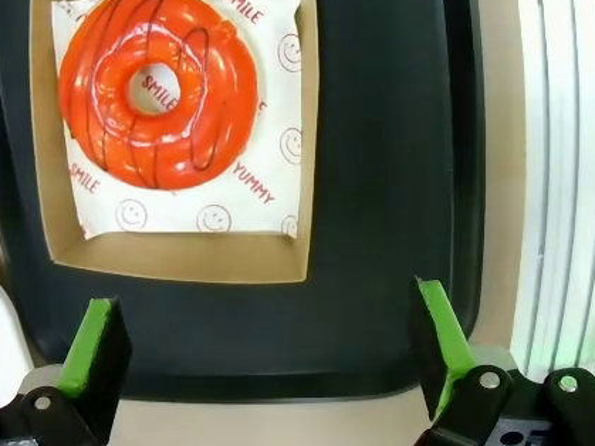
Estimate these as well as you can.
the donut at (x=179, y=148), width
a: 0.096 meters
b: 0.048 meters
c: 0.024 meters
a
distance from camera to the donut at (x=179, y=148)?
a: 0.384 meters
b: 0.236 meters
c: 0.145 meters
b
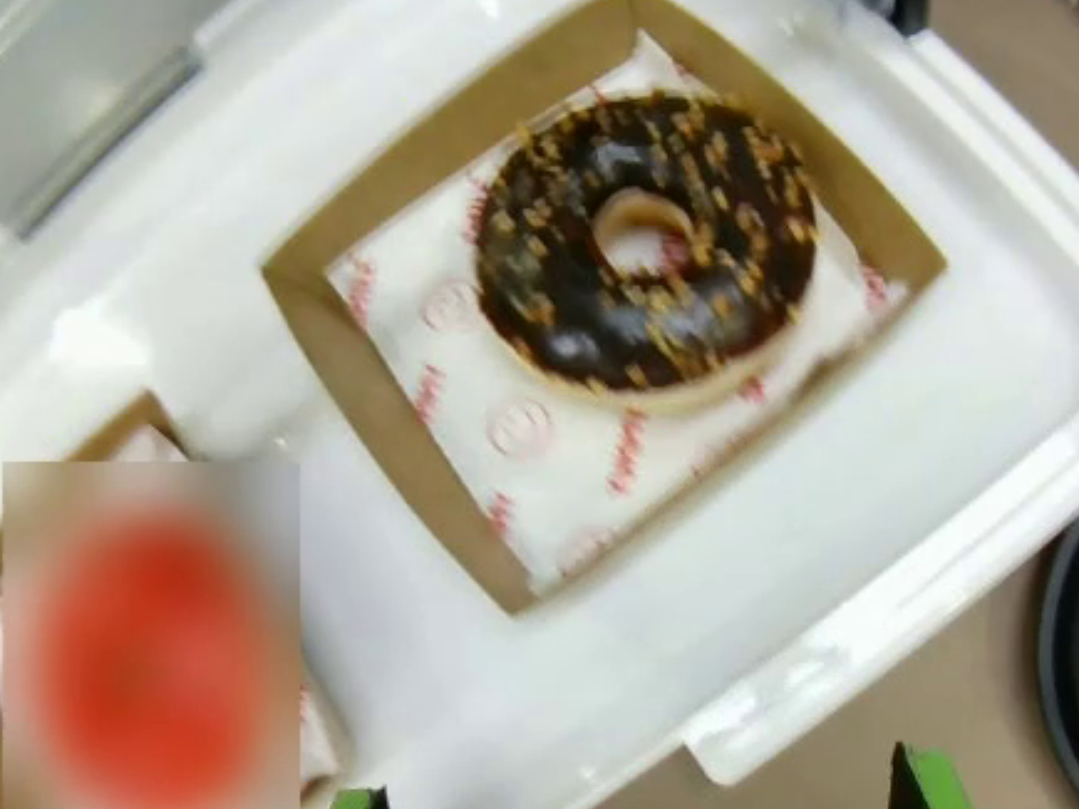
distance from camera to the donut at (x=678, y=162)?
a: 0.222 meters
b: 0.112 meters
a
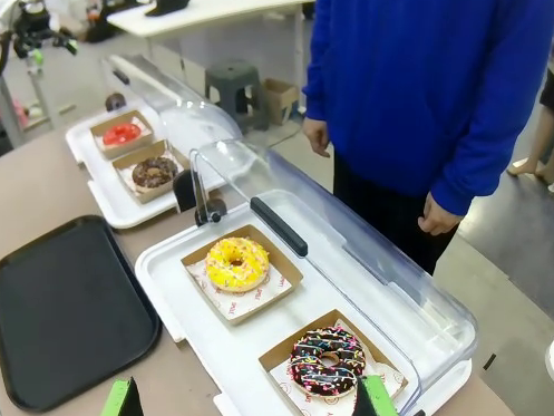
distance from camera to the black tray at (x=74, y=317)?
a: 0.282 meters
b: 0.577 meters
b
